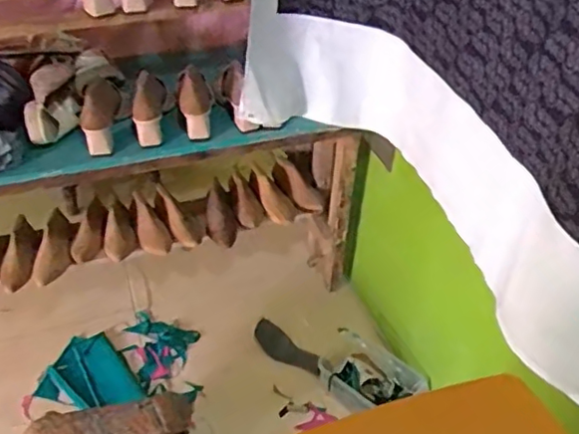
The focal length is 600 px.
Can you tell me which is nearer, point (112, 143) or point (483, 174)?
point (483, 174)

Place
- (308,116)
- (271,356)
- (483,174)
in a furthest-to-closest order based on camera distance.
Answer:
(271,356)
(308,116)
(483,174)

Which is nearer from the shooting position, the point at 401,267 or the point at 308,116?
the point at 308,116

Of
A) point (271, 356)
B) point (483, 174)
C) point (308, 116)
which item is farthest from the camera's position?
point (271, 356)

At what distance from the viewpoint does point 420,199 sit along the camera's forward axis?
1461mm

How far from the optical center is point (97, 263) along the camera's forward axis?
5.151 feet

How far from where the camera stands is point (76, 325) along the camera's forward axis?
157.9 cm

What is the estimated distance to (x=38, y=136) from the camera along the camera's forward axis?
48.04 inches

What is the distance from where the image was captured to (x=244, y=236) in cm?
177.9

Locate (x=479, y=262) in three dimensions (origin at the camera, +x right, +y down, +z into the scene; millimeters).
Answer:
(324, 77, 1020)

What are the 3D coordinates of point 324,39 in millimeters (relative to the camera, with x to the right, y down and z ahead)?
(73, -370, 1253)

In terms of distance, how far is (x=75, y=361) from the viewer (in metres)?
1.556

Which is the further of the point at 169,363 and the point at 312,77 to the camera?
the point at 169,363

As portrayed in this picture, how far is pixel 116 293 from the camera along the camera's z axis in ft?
5.352

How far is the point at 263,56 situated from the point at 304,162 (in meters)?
0.625

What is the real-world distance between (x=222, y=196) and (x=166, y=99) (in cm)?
47.2

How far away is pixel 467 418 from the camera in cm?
68.7

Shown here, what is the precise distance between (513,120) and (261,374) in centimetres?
91.5

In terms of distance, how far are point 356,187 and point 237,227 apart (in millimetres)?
365

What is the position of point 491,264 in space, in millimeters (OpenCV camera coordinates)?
(329, 77, 974)

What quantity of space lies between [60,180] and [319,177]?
2.156 feet

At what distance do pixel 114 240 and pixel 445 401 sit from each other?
40.88 inches

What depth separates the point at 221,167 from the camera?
2076 mm
